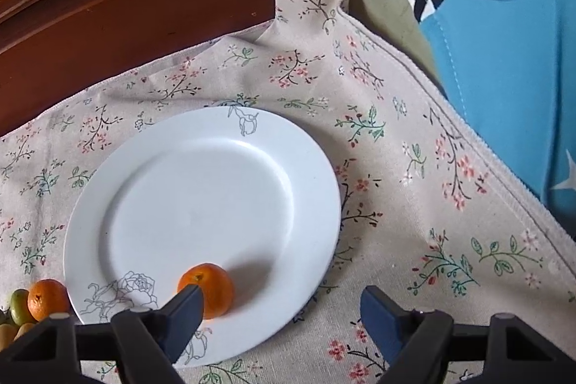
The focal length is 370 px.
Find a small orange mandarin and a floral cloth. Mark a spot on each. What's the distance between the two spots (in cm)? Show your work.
Small orange mandarin: pixel (215, 282), depth ~ 19.9 cm
Floral cloth: pixel (440, 226), depth ~ 19.7 cm
Gap in the image plane ~ 13.1 cm
Depth gap = 19.9 - 19.7 = 0.2 cm
Straight-line distance = sqrt(gap in the image plane**2 + depth gap**2) = sqrt(13.1**2 + 0.2**2) = 13.1 cm
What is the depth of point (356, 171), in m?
0.258
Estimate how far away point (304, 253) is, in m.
0.216
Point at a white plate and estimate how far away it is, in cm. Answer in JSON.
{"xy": [234, 186], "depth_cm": 26.1}
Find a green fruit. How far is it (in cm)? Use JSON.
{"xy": [20, 313], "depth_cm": 21.5}
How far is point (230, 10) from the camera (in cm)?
33.7
